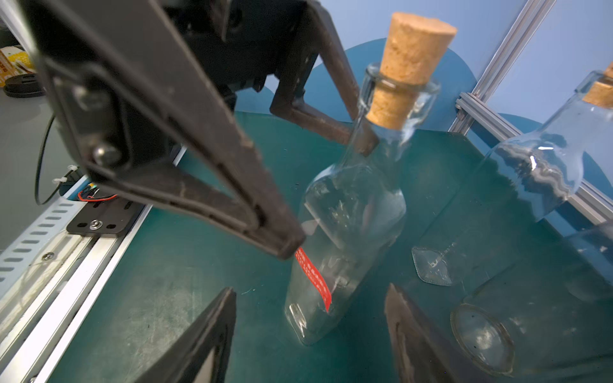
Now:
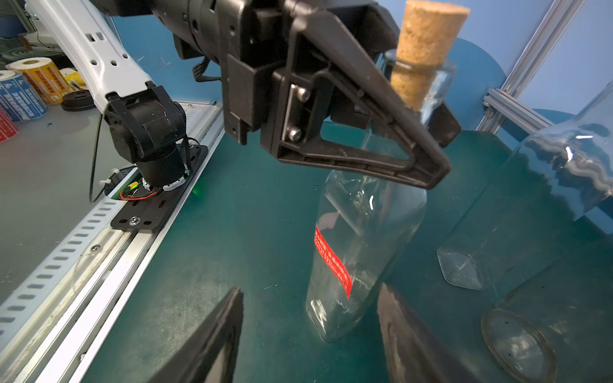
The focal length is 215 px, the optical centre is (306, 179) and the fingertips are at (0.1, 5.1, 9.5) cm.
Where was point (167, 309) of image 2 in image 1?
[134, 321]
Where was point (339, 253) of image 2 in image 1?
[317, 264]
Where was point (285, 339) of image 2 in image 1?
[263, 345]
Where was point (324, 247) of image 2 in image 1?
[304, 258]
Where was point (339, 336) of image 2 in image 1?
[318, 339]
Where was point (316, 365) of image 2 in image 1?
[295, 370]
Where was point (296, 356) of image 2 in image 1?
[274, 362]
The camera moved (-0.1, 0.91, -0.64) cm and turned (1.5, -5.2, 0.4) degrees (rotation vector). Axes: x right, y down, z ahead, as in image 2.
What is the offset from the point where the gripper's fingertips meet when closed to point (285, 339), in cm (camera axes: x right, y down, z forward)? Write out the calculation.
Same point in image 1: (263, 345)
Lens distortion: small
Without the rotation = (263, 345) rotated by (-1.5, 5.2, -0.4) degrees = (283, 352)
Shift in y = 352 - 339 = 13 px
Pixels from centre = 352 - 179 = 173 px
Depth = (focal length × move down - pixels from centre × move ahead) / shift = (215 × 0.91 - 173 × (-0.64)) / 13 = (195.65 - (-110.72)) / 13 = 306.37 / 13 = 23.6 cm
Right of the camera ≈ -2.4 cm
Down from the camera ≈ 16.5 cm
From the fingertips = (right, down, depth) - fingertips = (-2.4, 16.5, 23.6) - (0.1, 5.1, 9.5) = (-2.5, 11.4, 14.1) cm
Between the fingers? no
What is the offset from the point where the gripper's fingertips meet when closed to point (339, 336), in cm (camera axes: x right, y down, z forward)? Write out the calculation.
Same point in image 1: (318, 339)
Lens distortion: small
Without the rotation = (318, 339) rotated by (-1.5, 5.2, -0.4) degrees = (339, 349)
Shift in y = 349 - 336 = 13 px
Pixels from centre = 349 - 179 = 170 px
Depth = (focal length × move down - pixels from centre × move ahead) / shift = (215 × 0.91 - 170 × (-0.64)) / 13 = (195.65 - (-108.8)) / 13 = 304.45 / 13 = 23.4 cm
Right of the camera ≈ 3.6 cm
Down from the camera ≈ 16.0 cm
From the fingertips = (right, down, depth) - fingertips = (3.6, 16.0, 23.4) - (0.1, 5.1, 9.5) = (3.5, 10.9, 13.9) cm
Between the fingers? no
